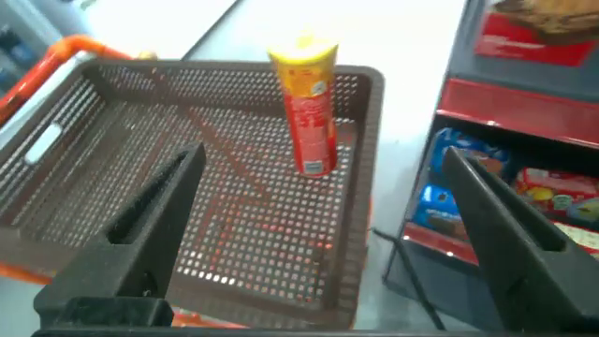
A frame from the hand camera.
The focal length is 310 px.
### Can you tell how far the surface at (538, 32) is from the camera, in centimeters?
27.6 cm

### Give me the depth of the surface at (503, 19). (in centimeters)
27.9 cm

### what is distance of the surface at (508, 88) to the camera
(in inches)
11.8 in

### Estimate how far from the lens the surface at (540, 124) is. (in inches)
11.7 in

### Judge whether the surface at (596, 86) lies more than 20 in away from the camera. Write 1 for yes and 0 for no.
0

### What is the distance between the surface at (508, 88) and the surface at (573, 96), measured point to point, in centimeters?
5.1 cm

